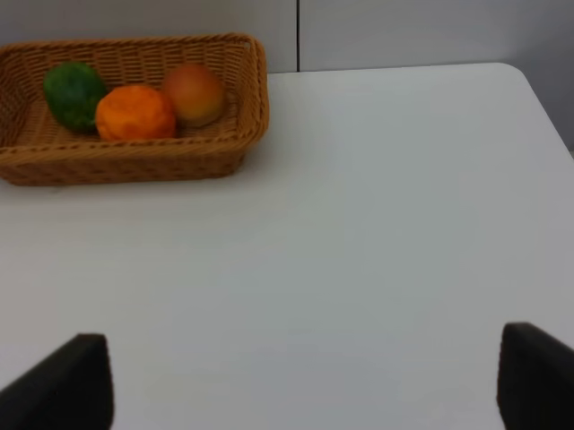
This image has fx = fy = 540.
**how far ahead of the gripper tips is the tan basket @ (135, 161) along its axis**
39.9 cm.

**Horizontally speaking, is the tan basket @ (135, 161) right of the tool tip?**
No.

